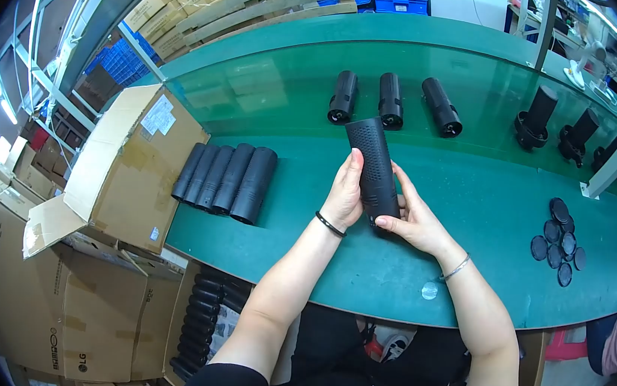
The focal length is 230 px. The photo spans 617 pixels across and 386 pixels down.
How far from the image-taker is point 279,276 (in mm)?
337

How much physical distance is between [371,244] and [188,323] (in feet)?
3.124

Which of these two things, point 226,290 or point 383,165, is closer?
point 383,165

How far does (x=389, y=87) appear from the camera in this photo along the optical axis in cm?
48.2

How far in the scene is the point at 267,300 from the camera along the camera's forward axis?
1.063 ft

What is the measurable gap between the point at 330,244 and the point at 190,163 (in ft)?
1.407

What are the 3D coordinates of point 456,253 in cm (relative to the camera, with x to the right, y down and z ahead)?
(21.5, 8.7, 27.6)

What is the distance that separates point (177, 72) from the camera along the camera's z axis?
1113 millimetres

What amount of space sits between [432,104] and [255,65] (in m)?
1.521

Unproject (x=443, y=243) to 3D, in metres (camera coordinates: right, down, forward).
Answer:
(0.194, 0.072, 0.285)

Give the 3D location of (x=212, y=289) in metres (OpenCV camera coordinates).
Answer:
(-0.416, 0.411, 0.873)

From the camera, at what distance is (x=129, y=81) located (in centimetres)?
155.5

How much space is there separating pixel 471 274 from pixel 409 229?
0.118 meters

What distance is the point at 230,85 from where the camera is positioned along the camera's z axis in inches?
67.02

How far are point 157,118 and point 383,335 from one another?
1.171m

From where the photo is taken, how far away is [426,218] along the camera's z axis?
11.83 inches

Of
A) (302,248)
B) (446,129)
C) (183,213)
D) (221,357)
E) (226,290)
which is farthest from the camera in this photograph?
(226,290)

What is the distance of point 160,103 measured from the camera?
1.487 feet

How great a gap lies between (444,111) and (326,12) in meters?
0.929

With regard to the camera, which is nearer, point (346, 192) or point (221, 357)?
point (221, 357)

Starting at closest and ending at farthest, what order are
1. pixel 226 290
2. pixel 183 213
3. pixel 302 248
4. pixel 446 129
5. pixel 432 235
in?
pixel 432 235
pixel 302 248
pixel 446 129
pixel 183 213
pixel 226 290

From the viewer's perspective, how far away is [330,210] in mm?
335
